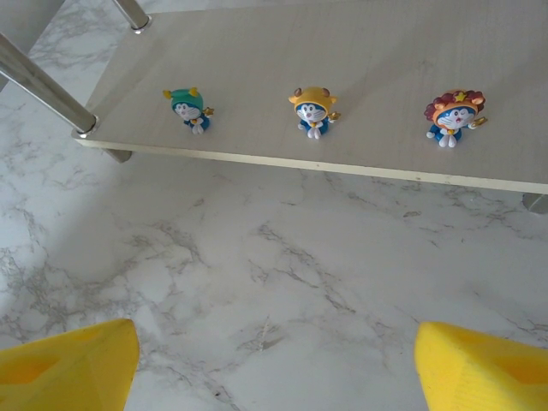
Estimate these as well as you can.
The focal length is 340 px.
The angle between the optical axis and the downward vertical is 28°.
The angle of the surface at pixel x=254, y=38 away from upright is 90°.
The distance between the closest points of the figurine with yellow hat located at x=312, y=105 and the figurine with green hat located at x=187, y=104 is 0.085m.
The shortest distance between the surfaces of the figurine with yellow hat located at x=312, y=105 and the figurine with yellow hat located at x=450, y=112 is 0.066m.
